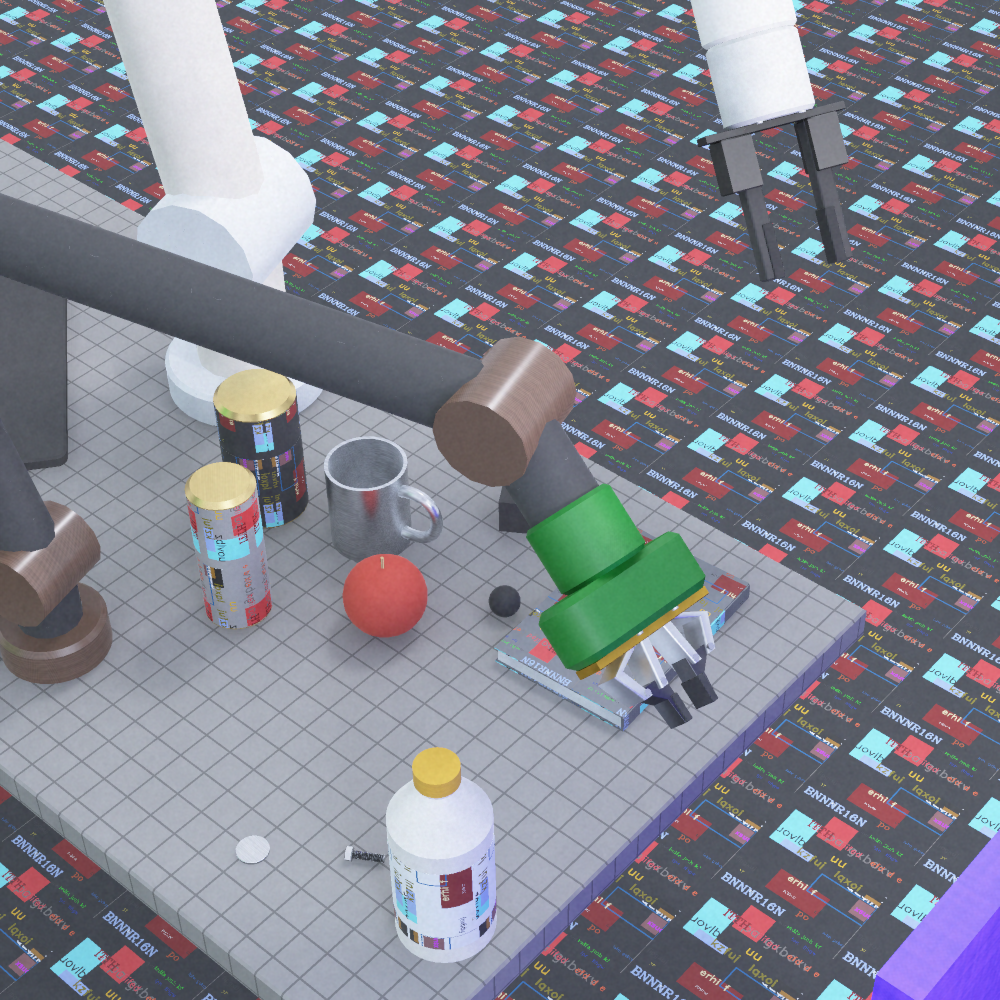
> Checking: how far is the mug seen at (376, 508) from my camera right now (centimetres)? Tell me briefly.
Estimated at 150 cm.
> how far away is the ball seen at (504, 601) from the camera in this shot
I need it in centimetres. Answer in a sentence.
It's roughly 147 cm from the lens.
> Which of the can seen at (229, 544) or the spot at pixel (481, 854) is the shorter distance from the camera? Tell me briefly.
Closer: the spot at pixel (481, 854)
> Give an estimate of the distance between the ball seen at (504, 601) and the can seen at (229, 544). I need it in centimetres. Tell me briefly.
Estimated: 22 cm.
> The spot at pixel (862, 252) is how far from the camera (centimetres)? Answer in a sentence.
I'd say 293 cm.
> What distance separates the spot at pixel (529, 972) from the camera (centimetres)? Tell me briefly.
Looks like 198 cm.
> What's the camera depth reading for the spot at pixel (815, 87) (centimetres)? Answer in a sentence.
It's about 330 cm away.
